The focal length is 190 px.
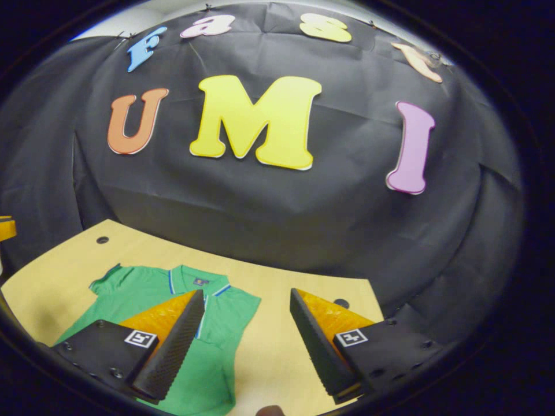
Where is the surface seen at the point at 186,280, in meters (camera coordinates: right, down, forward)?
(-0.249, 0.235, 0.438)

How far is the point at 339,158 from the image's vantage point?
45.1 cm

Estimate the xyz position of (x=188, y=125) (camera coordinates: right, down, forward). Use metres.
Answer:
(-0.253, -0.285, 0.453)

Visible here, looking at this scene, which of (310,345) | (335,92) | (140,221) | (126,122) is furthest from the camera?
(140,221)

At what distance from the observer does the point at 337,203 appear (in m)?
0.49

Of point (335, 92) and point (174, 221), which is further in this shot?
point (174, 221)

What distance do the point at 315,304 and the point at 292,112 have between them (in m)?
0.48

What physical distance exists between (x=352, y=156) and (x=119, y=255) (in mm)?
803

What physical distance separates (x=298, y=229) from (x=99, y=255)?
2.272ft

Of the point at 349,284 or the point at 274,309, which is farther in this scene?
the point at 349,284

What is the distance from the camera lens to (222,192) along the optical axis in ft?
1.68

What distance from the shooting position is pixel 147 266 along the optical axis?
17.34 inches

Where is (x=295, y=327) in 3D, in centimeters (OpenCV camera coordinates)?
(5.8, 32.3, 35.5)

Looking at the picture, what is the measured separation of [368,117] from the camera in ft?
1.32

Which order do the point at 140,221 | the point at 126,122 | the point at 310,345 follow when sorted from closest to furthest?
the point at 310,345 → the point at 126,122 → the point at 140,221

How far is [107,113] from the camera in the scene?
41.1 cm

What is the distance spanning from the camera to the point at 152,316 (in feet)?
0.25

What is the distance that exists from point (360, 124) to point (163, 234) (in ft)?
2.54

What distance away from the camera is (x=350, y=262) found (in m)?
0.56

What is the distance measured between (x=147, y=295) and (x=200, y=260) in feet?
0.76

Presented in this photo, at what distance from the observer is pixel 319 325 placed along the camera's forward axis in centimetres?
8.6

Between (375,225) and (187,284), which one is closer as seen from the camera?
(187,284)

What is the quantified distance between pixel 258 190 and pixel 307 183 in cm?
13.4
